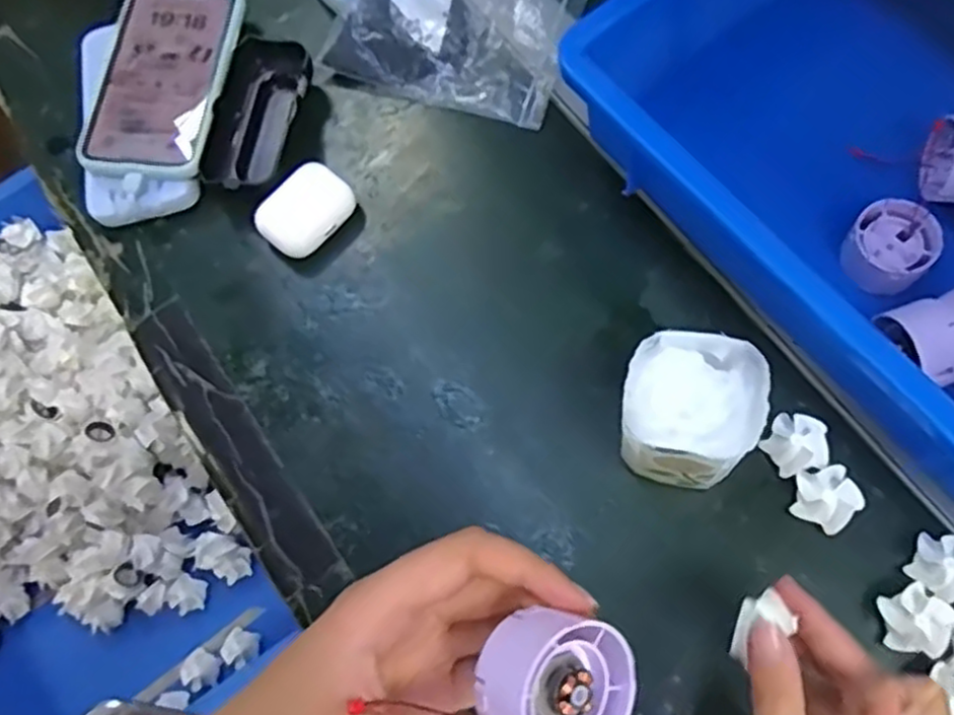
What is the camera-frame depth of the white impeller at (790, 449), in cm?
38.6
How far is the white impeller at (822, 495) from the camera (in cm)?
37.7
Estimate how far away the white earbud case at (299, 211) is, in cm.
44.9
